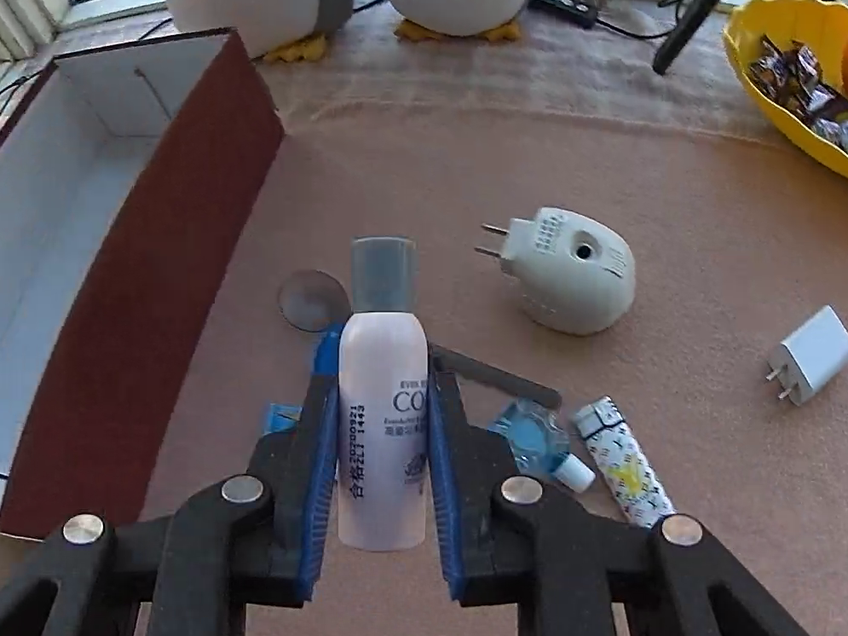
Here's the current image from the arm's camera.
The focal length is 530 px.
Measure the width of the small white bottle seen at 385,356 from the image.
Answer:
approximately 1.9 centimeters
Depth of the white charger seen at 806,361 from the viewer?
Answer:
approximately 19.5 centimeters
